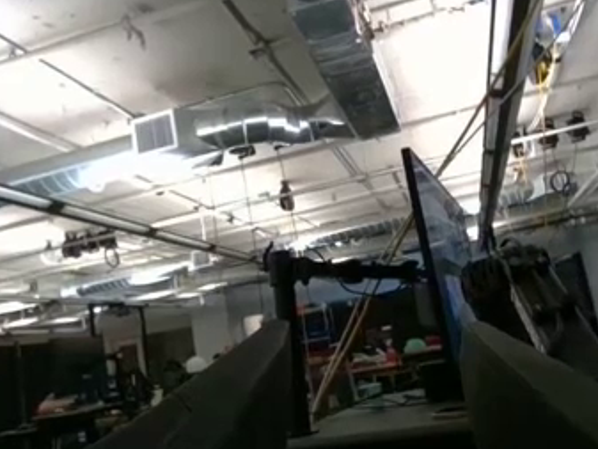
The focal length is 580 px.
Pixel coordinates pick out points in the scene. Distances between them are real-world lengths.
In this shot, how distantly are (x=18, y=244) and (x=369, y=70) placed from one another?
12.371 feet

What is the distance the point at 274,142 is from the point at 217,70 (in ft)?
1.866

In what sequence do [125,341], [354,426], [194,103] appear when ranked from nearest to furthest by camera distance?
[354,426], [194,103], [125,341]

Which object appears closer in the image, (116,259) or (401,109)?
(401,109)

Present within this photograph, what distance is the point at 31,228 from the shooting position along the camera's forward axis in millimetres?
5268

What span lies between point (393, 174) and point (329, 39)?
8.944ft

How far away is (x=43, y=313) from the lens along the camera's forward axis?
206.46 inches

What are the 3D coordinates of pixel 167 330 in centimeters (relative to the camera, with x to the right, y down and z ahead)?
(-117.6, 96.0, 519.6)

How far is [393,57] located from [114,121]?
6.217 ft

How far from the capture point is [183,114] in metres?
3.654

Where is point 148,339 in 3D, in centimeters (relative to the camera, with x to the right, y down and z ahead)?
(-134.0, 103.1, 515.2)

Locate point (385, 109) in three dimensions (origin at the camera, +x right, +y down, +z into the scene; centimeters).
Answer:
(54.4, -71.6, 358.5)

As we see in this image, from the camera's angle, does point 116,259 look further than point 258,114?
Yes

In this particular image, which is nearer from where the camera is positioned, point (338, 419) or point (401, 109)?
point (338, 419)

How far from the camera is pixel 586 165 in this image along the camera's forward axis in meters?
5.095

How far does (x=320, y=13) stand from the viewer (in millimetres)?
2687

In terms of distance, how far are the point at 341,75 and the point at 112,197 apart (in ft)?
8.795

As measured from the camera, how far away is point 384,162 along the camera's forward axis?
16.790 ft

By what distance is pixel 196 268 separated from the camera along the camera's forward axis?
5.468 m

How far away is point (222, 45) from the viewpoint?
3388mm

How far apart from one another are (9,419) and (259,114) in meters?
3.113

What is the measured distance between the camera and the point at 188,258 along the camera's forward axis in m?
5.513

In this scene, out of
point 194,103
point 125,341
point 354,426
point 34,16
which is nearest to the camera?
point 354,426
